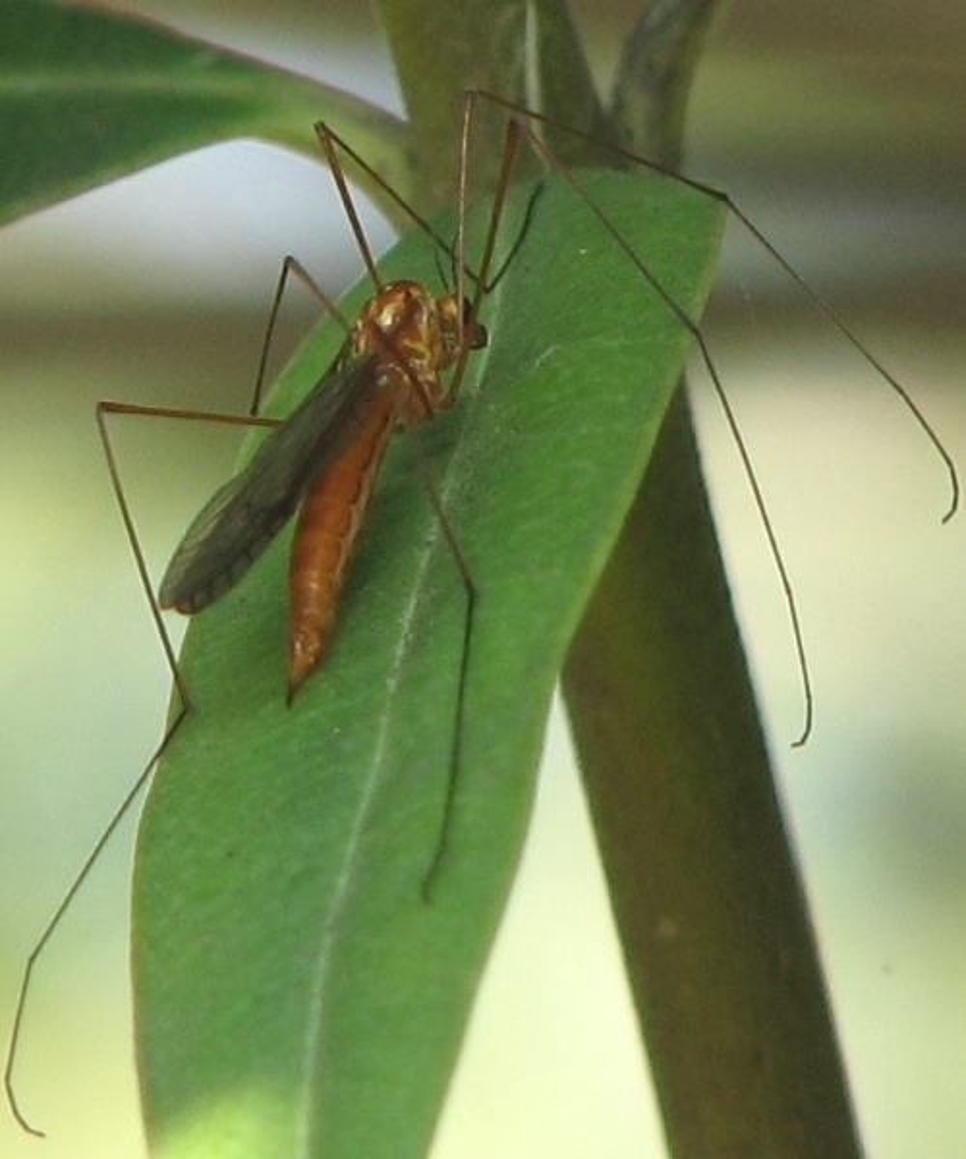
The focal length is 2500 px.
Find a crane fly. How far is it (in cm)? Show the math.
Location: (325, 464)
Endpoints: (198, 611), (445, 294)
Size in pixels = √((445 - 198)² + (611 - 294)²) = 402 px
Real size ≈ 1.6 cm
Depth = focal length · real size / size in pixels = 2500 · 1.6 / 402 = 10.0 cm
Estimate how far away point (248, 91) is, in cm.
10.0
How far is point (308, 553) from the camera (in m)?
0.096
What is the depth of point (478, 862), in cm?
7.1
